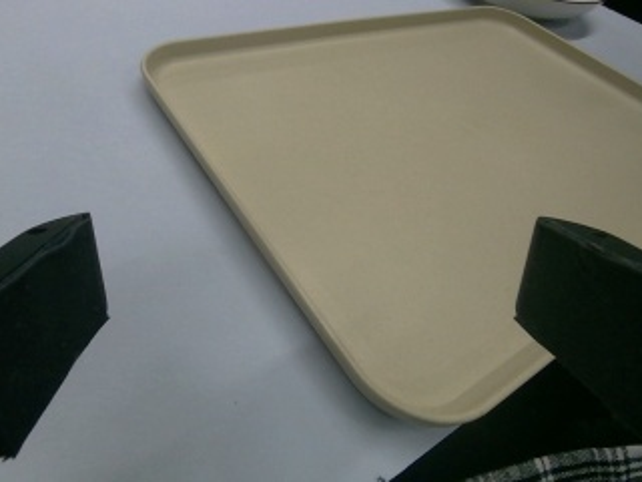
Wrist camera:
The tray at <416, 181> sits 251 mm from the camera.
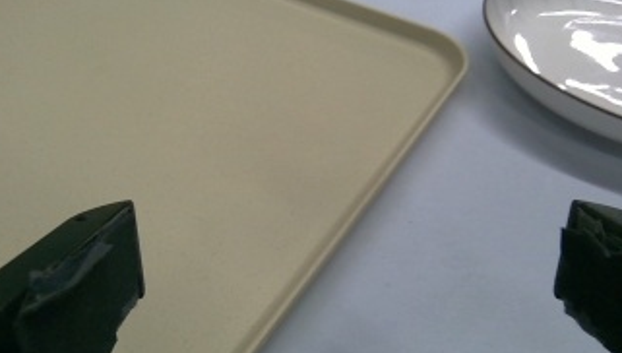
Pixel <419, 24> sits 271 mm from the camera.
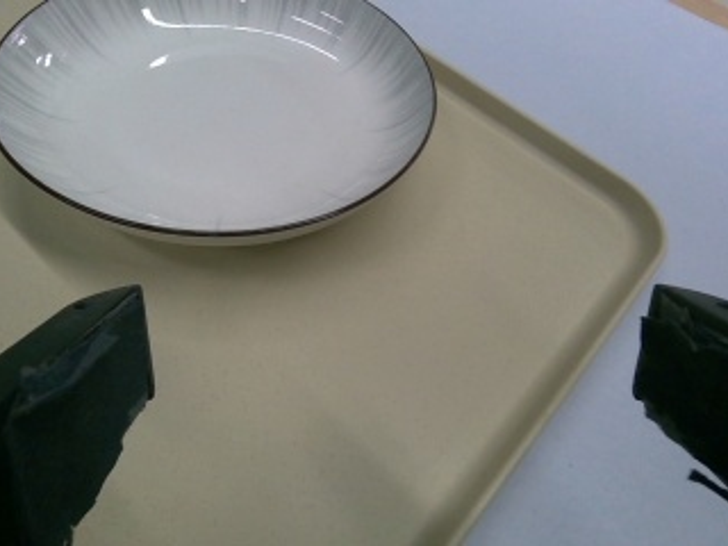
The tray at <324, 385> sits 174 mm from the camera.
